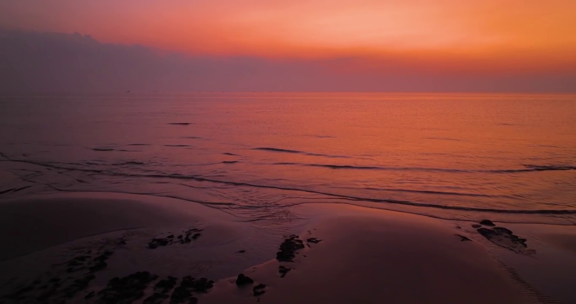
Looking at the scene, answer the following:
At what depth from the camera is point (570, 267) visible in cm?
690

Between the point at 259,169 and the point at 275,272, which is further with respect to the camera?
the point at 259,169

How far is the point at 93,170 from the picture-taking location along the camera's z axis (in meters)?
15.8

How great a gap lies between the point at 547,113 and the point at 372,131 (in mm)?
40180

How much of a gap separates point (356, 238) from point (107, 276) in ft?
18.6

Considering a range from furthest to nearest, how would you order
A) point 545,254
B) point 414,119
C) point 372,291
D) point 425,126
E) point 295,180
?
point 414,119, point 425,126, point 295,180, point 545,254, point 372,291

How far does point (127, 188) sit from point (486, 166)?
58.3 ft

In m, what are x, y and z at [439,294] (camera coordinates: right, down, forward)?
(2.76, 2.61, 5.77)

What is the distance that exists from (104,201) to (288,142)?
16.5 meters

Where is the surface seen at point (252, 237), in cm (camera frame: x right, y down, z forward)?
(-93, 225, 836)

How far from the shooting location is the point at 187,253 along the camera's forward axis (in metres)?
7.20

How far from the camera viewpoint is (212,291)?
5734 millimetres

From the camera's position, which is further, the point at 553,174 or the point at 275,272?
the point at 553,174

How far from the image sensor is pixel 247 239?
8.23 meters

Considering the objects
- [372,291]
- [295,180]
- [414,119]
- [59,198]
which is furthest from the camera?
[414,119]

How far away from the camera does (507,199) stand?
1186cm

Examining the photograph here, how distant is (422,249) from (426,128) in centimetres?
2997

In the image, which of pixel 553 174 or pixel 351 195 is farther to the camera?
pixel 553 174

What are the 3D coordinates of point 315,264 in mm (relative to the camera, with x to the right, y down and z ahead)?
(591, 2404, 6762)

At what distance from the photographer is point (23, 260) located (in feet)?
22.2

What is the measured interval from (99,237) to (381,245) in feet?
23.3

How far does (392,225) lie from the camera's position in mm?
9180

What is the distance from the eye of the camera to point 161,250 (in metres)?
7.35
